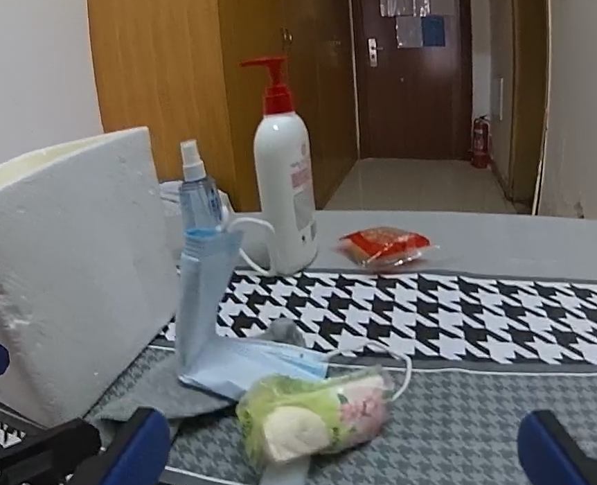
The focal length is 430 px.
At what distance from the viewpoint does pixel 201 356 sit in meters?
0.26

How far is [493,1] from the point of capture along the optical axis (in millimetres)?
2732

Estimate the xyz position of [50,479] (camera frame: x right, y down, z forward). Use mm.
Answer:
(-85, 75, 107)

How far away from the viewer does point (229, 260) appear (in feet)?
0.82

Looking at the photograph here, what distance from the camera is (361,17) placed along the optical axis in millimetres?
3375

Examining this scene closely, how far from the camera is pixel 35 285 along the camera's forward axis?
0.22 meters

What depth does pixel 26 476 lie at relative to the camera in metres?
0.10

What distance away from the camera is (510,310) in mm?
307

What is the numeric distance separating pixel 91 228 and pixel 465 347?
0.886 feet

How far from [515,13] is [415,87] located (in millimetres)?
1425

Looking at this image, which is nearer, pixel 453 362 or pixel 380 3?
pixel 453 362

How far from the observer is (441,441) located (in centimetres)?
20.4

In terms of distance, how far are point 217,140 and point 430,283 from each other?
1.28 meters

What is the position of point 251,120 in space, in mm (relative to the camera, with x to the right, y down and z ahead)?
(-192, -481, 1628)

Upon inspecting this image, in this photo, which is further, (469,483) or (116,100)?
(116,100)

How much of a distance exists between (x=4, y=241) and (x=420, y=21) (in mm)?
3798

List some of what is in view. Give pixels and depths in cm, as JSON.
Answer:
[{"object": "masks", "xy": [232, 346], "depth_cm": 27.2}, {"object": "tissue pack", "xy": [315, 422], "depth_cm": 19.0}, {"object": "pump bottle", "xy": [284, 193], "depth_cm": 37.2}, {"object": "spray bottle", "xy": [194, 179], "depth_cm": 43.1}, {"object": "red packet", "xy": [384, 245], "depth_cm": 38.4}]

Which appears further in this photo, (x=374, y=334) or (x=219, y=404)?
(x=374, y=334)
